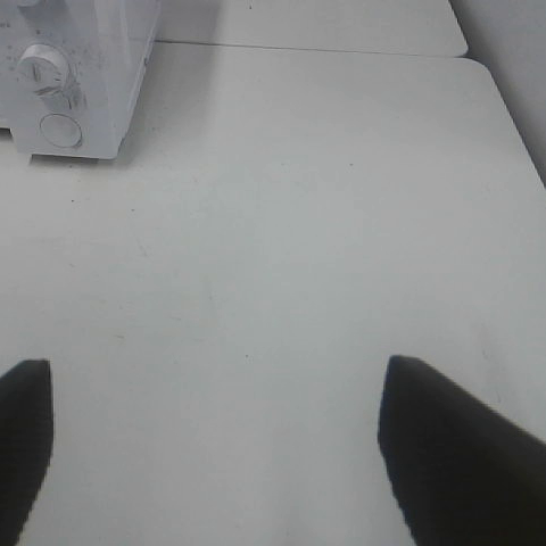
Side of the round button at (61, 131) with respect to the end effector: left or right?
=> Left.
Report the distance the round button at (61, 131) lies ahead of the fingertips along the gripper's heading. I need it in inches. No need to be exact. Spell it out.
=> Sixteen inches.
